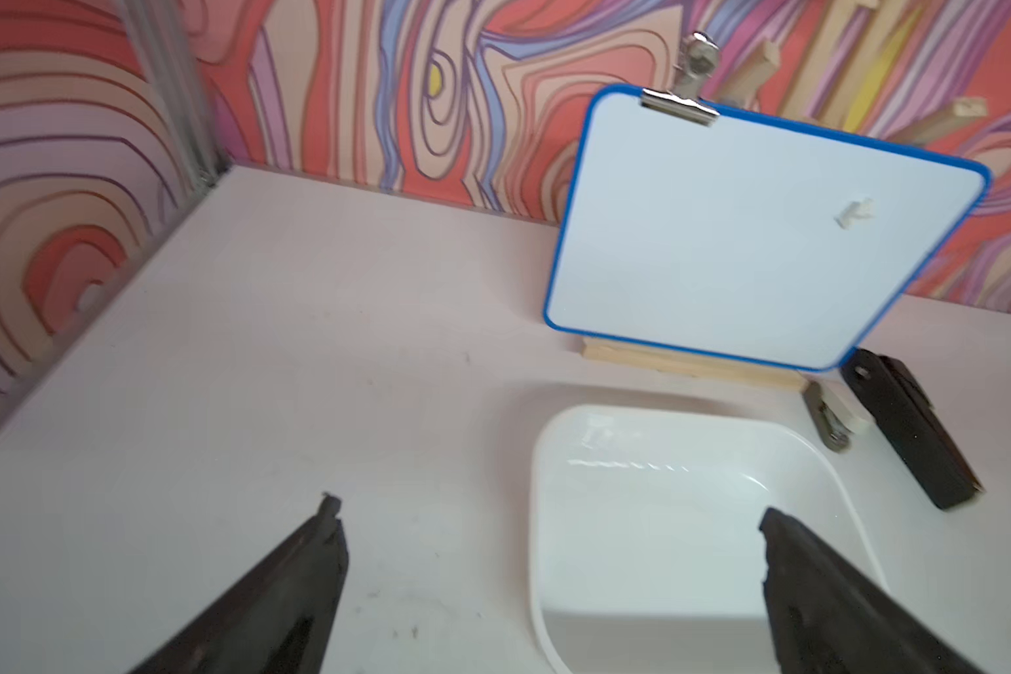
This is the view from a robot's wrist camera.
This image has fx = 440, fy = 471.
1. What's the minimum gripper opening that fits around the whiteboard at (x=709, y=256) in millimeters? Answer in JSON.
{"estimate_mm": 207}
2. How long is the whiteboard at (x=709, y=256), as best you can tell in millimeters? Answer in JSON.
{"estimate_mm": 295}
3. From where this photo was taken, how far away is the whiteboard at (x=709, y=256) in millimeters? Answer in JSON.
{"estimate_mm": 367}
